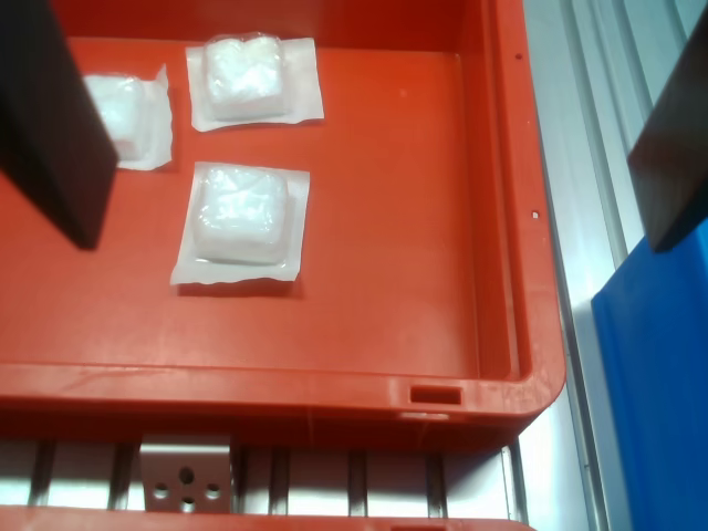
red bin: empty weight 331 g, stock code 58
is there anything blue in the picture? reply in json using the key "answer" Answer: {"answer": "yes"}
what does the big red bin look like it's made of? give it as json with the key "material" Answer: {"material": "plastic"}
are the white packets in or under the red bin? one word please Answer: in
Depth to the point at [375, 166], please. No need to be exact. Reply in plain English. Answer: 0.43 metres or so.
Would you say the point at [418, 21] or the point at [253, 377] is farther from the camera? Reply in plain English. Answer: My answer is the point at [418, 21].
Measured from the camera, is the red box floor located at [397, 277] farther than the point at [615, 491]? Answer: Yep.
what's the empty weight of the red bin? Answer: the red bin weighs 331 g when empty.
